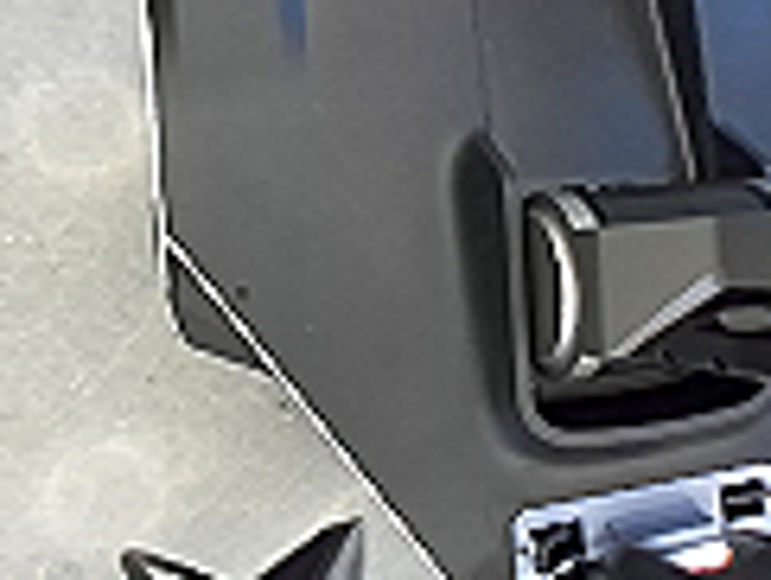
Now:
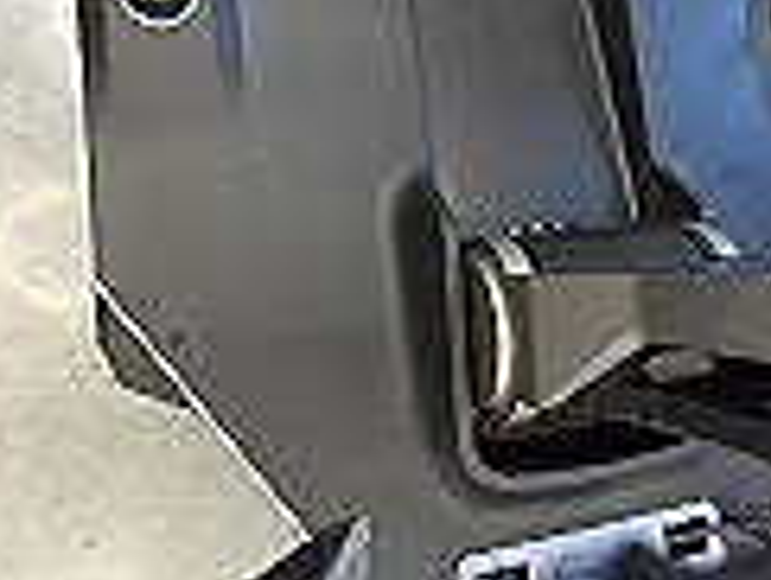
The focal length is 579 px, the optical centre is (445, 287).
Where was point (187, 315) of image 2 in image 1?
[251, 271]
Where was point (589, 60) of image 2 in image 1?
[646, 18]
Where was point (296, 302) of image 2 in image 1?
[357, 258]
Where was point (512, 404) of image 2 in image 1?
[576, 356]
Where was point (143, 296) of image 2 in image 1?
[216, 257]
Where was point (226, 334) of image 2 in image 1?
[290, 289]
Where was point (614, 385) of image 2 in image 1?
[686, 334]
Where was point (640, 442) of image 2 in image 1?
[701, 403]
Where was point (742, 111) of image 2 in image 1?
out of view
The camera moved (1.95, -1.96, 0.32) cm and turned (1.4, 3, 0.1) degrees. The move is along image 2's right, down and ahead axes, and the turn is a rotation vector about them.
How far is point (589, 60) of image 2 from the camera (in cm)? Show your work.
Same point in image 1: (646, 18)
Lens distortion: small
Without the rotation = (646, 18) rotated by (-1.4, -3, -0.1) degrees = (610, 39)
Parallax in x = 610 - 589 = 21 px
Pixels from centre = 610 - 445 = 165 px
Depth = (focal length · move right - pixels from centre · move ahead) / parallax = (579 · 1.95 - 165 · 0.32) / 21 = (1129.05 - 52.8) / 21 = 1076.25 / 21 = 51.2 cm
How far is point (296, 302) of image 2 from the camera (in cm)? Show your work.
Same point in image 1: (357, 258)
Lens distortion: small
Without the rotation = (357, 258) rotated by (-1.4, -3, -0.1) degrees = (326, 272)
Parallax in x = 326 - 296 = 30 px
Pixels from centre = 326 - 445 = -119 px
Depth = (focal length · move right - pixels from centre · move ahead) / parallax = (579 · 1.95 - (-119) · 0.32) / 30 = (1129.05 - (-38.08)) / 30 = 1167.13 / 30 = 38.9 cm
